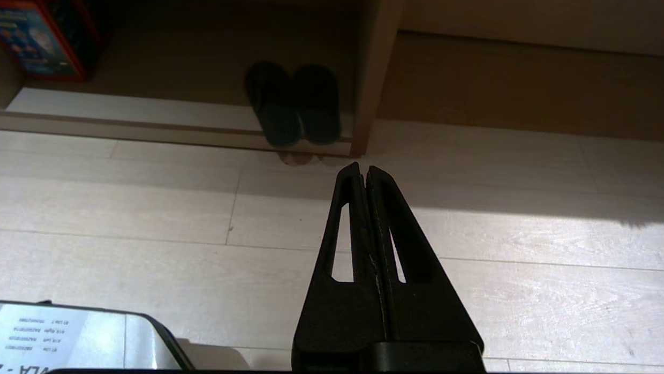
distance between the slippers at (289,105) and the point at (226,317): 19.0 in.
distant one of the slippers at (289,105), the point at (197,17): The point at (197,17).
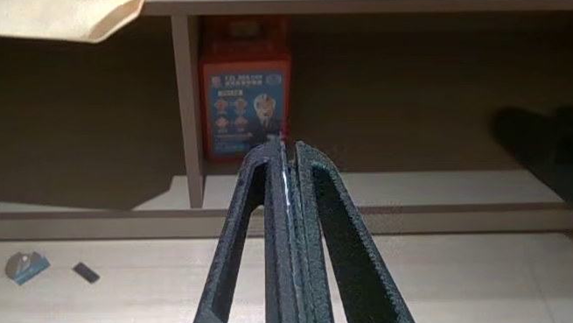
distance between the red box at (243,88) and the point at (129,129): 9.9 in.
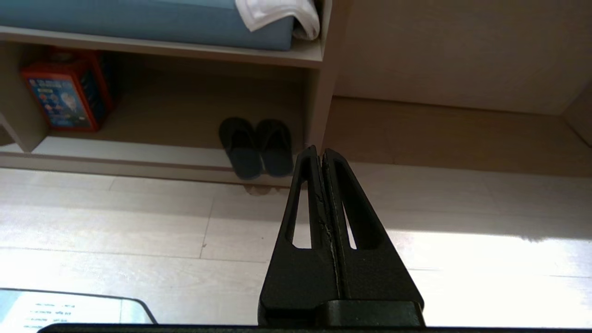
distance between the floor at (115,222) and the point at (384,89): 44.0 in.
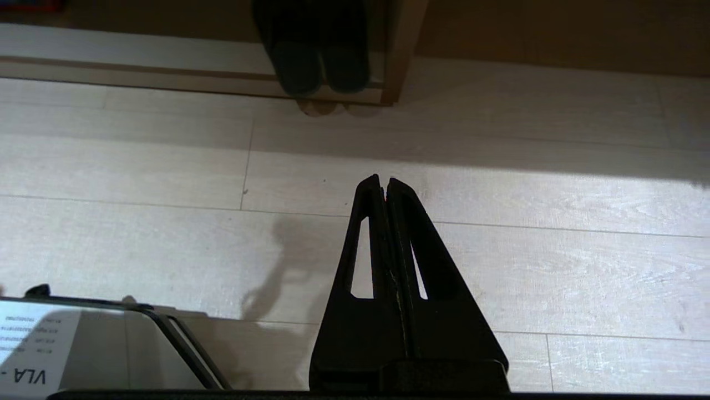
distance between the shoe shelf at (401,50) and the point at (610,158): 21.0 in.
